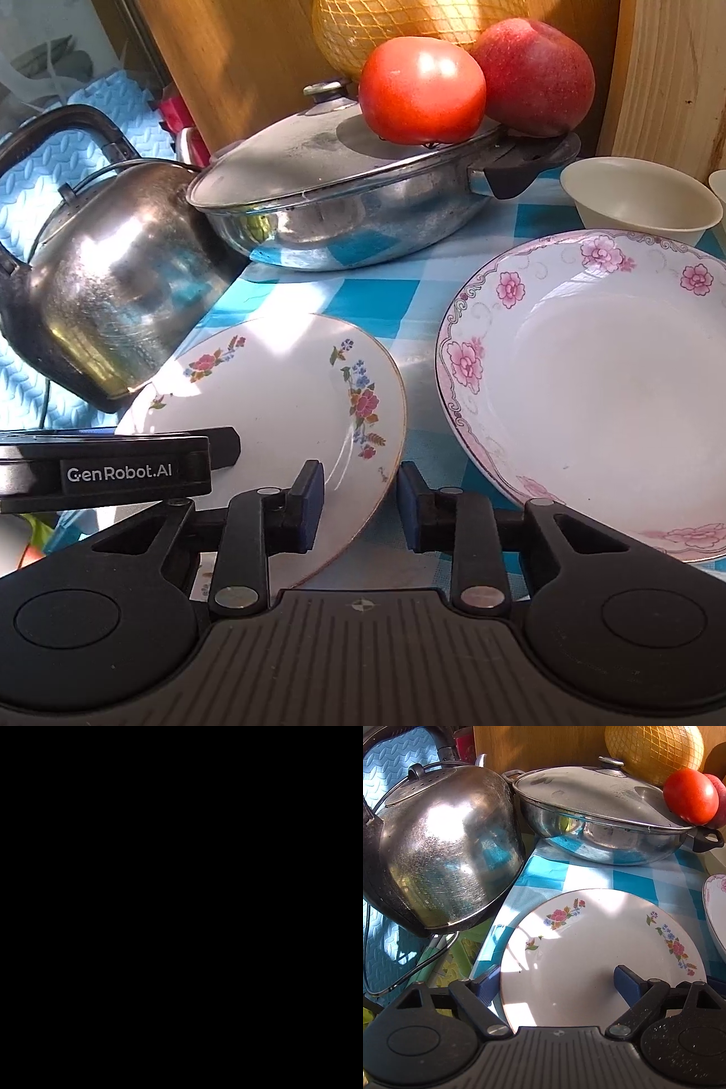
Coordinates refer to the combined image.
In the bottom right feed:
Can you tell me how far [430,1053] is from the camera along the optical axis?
43 mm

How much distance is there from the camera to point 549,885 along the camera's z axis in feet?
0.738

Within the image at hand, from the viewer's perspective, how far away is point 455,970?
47.4 centimetres

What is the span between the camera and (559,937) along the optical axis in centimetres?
17.4

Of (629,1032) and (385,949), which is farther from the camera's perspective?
(385,949)

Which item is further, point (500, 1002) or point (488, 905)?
point (488, 905)

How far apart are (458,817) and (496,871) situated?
8.3 centimetres

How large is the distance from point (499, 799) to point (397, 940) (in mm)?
405

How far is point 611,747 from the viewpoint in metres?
0.221

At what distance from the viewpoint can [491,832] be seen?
0.223 meters

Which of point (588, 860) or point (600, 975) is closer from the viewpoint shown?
point (600, 975)

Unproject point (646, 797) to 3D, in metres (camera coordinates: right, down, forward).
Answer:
(0.114, -0.128, 0.192)

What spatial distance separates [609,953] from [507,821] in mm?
191

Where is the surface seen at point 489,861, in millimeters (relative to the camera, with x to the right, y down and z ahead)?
(-64, -54, 234)

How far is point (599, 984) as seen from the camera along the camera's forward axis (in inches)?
5.81

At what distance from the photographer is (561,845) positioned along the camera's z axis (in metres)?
0.238

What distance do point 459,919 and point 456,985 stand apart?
6.22 inches

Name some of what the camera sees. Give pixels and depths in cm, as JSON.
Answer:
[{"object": "flat floral plate", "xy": [599, 957], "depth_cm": 16.3}]
